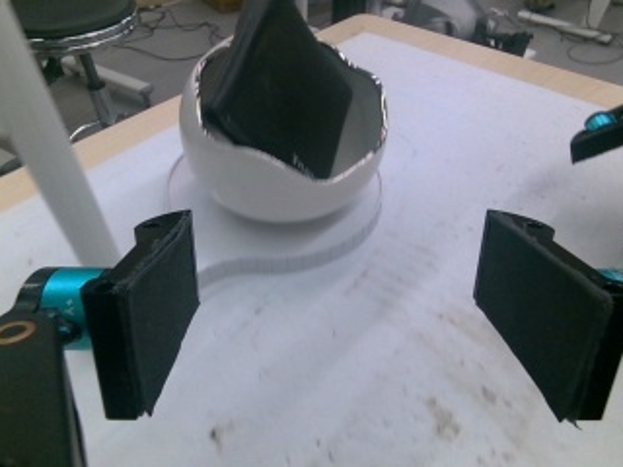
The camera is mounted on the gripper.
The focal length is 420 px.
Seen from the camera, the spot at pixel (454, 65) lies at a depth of 515 mm.
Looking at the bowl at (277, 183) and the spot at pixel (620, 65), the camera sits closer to the bowl at (277, 183).
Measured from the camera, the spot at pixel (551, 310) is 82 mm away.
